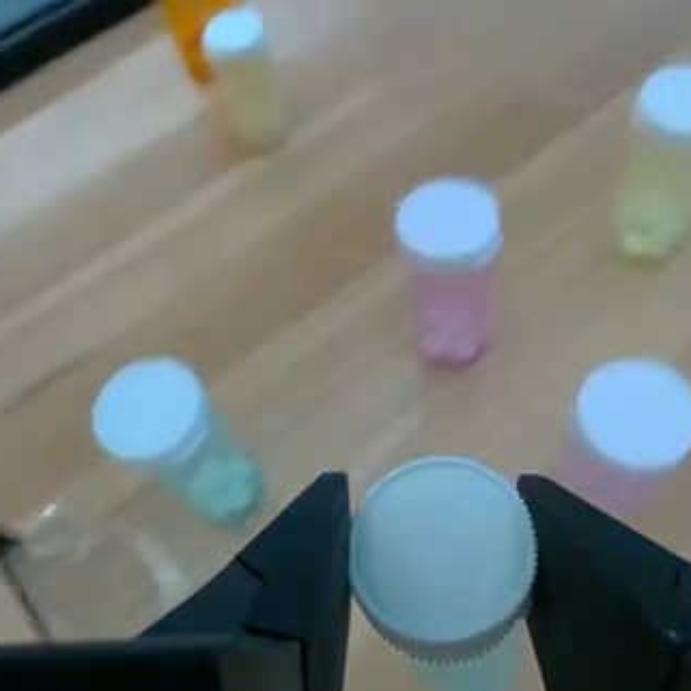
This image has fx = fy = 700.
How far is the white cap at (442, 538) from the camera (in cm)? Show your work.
Physical span: about 2.7 cm
Edges: (442, 457), (442, 659)
Span in pixels = 659 - 457 = 202 px
Distance = focal length * physical span / span in pixels = 700 * 2.7 / 202 = 9.4 cm
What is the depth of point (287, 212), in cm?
32.6
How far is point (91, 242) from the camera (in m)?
0.331
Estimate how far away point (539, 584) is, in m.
0.092
